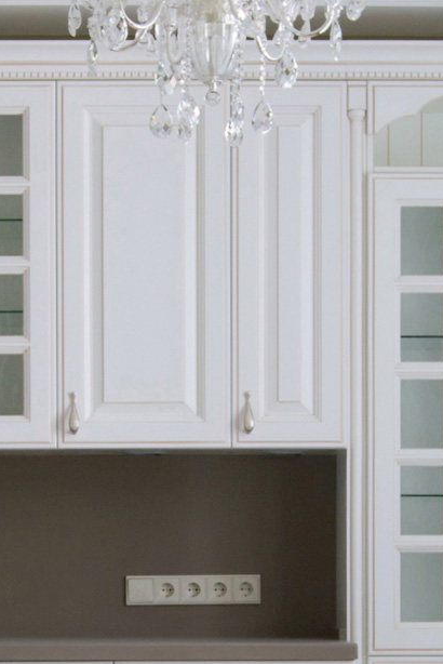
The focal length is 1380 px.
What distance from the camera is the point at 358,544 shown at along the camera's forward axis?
359 centimetres

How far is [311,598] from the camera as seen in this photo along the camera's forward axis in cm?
396

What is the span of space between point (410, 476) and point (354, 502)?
0.17m

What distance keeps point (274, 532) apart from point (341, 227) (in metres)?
0.93

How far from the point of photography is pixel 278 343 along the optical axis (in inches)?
143

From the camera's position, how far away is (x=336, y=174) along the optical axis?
3660mm

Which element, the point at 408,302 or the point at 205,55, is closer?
the point at 205,55

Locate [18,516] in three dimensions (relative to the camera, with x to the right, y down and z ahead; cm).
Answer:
(-59, 54, 399)

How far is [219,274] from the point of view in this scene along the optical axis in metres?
3.64

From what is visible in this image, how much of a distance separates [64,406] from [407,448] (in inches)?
35.9

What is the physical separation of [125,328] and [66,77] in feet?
2.24

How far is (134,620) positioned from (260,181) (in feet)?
4.31

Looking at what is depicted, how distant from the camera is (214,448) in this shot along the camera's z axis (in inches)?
142

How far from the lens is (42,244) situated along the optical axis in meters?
3.66

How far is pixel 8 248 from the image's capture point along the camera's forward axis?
3.68m

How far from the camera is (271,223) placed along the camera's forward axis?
3.66 metres

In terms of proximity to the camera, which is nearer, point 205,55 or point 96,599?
point 205,55

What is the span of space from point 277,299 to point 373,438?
45 cm

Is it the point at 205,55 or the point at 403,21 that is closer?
the point at 205,55

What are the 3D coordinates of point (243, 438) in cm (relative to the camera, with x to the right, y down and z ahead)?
(6, 28, 360)

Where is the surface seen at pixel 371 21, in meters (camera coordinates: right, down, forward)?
(0.43, -0.89, 4.01)
